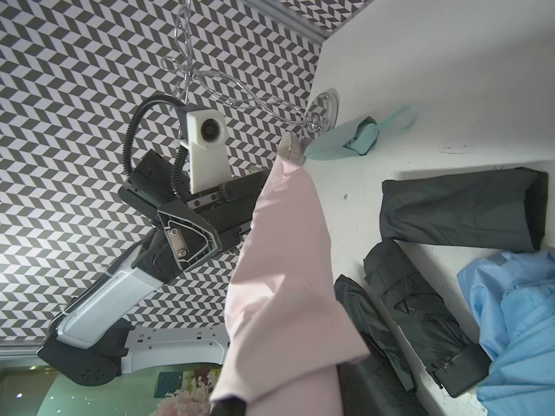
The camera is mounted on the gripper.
How far is the mint umbrella at [345, 140] from where the picture was taken (mm)? The camera depth at the mint umbrella at [345, 140] is 411 mm.
is the camera less than 940 mm away from the surface at [350, 124]
Return a boolean. true
How much distance lies between the mint umbrella at [345, 140] and the surface at [436, 248], point to point (mm)? The mint umbrella at [345, 140] and the surface at [436, 248] are 219 mm apart.
closer to camera: the surface at [436, 248] or the surface at [22, 46]? Checking the surface at [436, 248] against the surface at [22, 46], the one with less depth is the surface at [436, 248].
